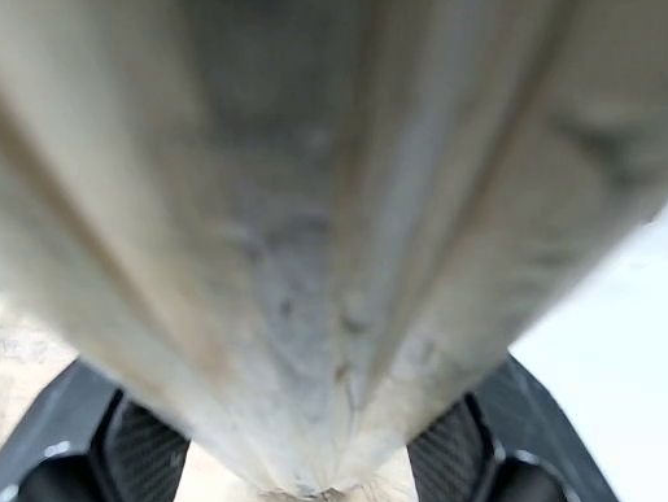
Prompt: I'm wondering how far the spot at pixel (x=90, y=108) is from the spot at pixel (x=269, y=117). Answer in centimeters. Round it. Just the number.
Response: 2

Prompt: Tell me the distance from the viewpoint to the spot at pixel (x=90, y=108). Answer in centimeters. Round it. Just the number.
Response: 4

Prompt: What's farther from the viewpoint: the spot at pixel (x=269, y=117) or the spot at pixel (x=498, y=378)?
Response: spot at pixel (x=498, y=378)

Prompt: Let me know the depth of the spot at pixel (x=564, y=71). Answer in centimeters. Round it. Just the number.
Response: 4

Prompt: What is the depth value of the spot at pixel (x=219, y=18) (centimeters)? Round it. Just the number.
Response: 3

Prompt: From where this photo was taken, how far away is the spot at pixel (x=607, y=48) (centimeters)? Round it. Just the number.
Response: 4

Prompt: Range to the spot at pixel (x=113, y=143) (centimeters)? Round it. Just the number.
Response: 4

